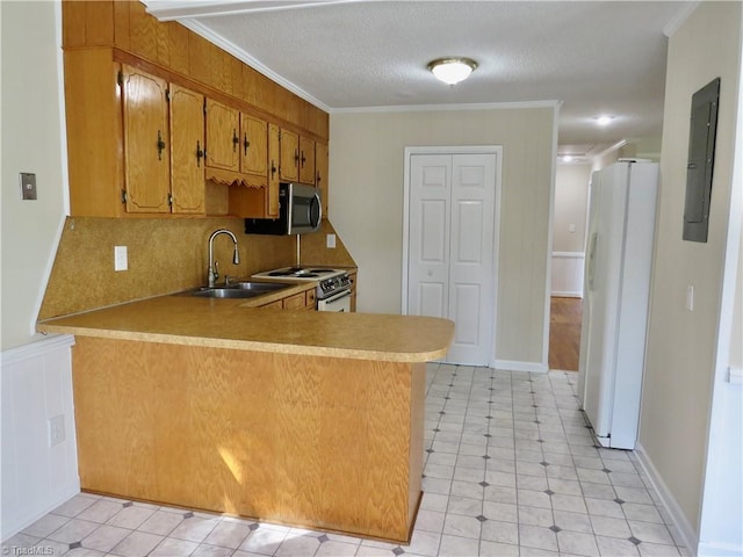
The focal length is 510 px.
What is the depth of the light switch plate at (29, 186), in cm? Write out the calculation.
Edges: (27, 172), (29, 200)
True size ≈ 12.6 cm
Size in the image = √((29 - 27)² + (200 - 172)²) = 28 px
Distance from the camera = focal length · true size / size in the image = 510 · 12.6 / 28 = 229.5 cm
